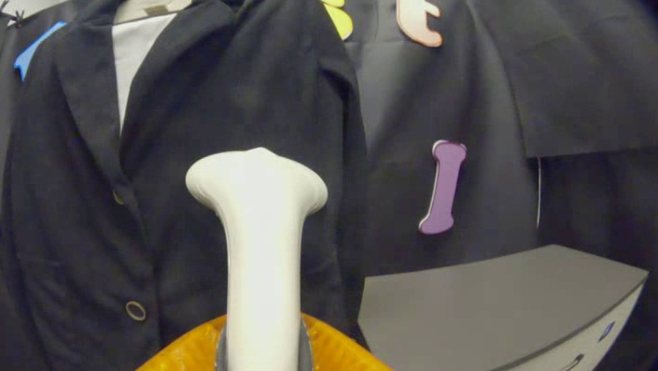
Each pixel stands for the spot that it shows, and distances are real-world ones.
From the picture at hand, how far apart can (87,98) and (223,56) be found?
149 millimetres

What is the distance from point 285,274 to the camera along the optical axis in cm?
12.4

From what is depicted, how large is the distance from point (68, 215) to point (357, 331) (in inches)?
13.33

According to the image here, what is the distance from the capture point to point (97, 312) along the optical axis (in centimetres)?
19.7

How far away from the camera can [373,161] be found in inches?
31.83

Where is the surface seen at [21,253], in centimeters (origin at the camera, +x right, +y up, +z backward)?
(-32.2, -8.3, -18.3)

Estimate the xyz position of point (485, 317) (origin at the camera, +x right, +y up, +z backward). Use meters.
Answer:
(0.209, -0.182, -0.305)

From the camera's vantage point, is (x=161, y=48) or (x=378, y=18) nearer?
(x=161, y=48)

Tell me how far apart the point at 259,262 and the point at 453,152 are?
2.860 feet

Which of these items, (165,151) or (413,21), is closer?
(165,151)

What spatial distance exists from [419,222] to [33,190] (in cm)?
88.9

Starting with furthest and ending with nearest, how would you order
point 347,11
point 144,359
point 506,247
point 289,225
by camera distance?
point 506,247
point 347,11
point 144,359
point 289,225

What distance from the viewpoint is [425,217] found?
869 millimetres

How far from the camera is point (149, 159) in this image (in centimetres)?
23.1

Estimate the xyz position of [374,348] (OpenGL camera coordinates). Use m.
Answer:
(0.057, -0.189, -0.266)

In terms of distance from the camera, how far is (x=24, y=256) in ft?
0.602

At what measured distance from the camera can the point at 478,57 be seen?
85.9 cm

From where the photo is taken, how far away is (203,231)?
0.784ft

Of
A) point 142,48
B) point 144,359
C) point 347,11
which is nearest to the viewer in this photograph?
point 144,359

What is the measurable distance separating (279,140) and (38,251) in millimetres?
287

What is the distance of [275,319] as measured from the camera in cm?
10.8

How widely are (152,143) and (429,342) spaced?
1.181 feet
